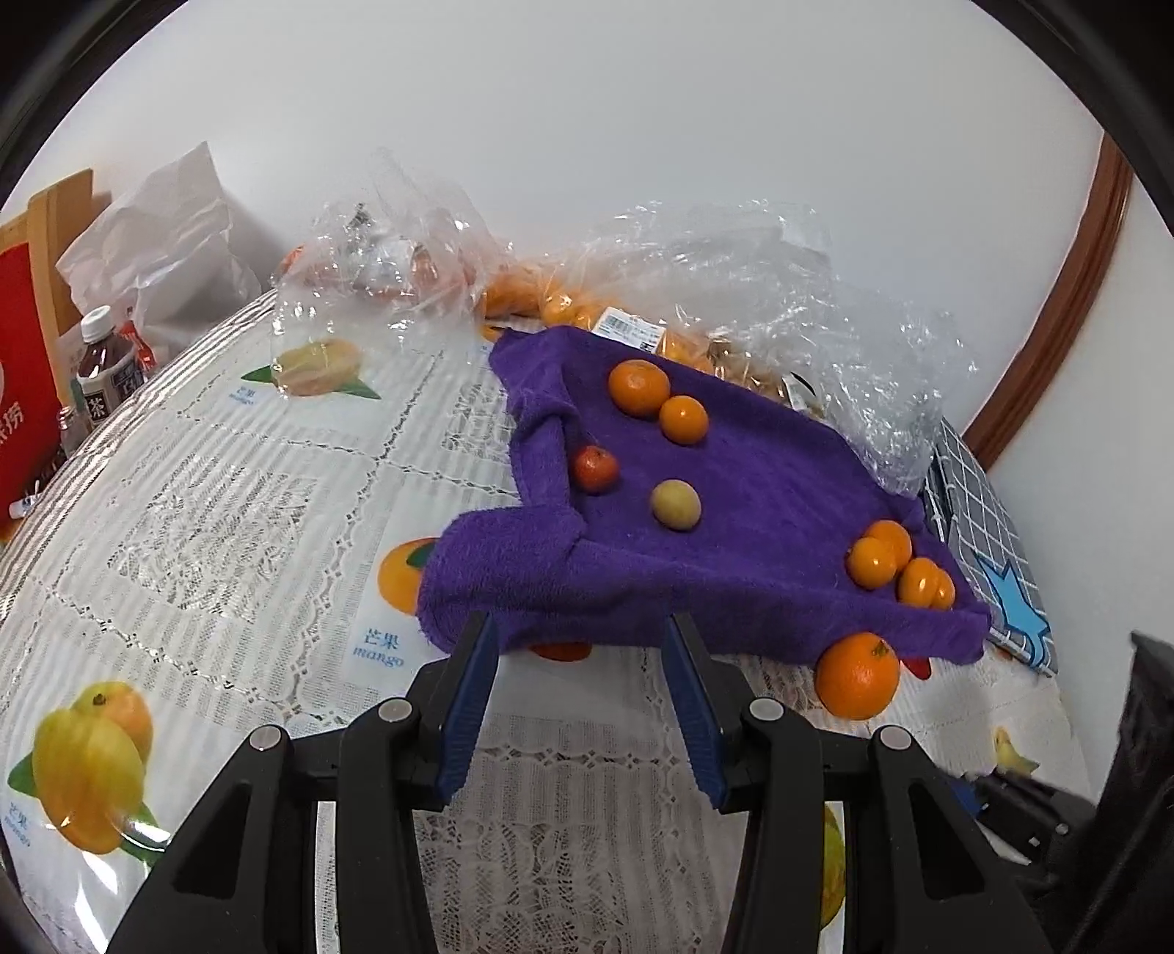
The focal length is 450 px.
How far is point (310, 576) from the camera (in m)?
0.140
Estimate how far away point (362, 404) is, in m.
0.218
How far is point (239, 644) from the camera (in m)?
0.111
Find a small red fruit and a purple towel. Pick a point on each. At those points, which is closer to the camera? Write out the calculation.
Small red fruit: at (593, 468), depth ~ 21.4 cm
Purple towel: at (569, 564), depth ~ 14.1 cm
Depths: 14.1 < 21.4
Closer: purple towel
